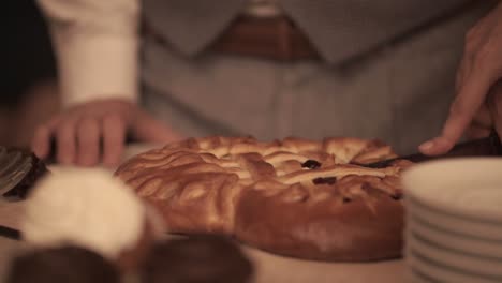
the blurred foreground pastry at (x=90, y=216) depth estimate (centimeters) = 87.9
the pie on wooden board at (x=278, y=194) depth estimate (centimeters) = 107.4
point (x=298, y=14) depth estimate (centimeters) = 140.7
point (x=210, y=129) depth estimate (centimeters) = 156.5
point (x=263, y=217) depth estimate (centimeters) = 106.1
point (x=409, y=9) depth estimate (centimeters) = 142.1
